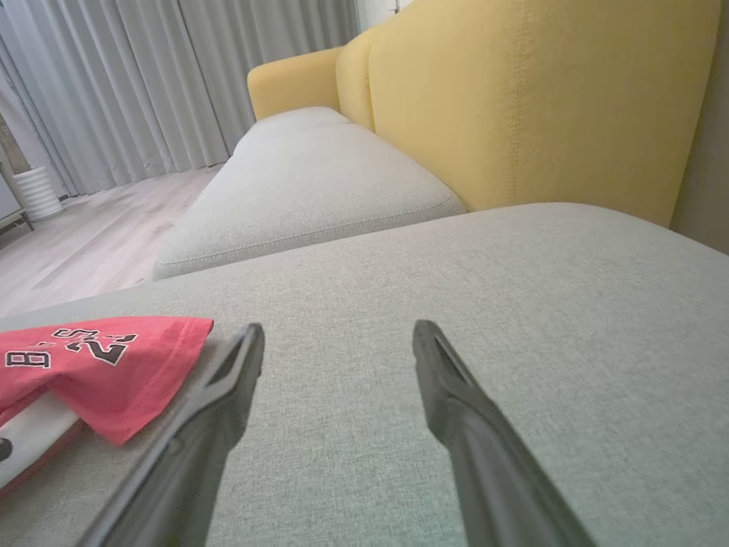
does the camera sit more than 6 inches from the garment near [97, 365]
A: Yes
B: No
A
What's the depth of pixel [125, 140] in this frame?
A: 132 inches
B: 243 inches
A
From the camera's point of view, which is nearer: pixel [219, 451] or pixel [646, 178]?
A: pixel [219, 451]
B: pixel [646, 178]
A
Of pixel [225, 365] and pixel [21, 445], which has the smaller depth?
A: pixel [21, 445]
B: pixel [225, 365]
B
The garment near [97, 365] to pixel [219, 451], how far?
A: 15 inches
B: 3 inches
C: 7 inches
C
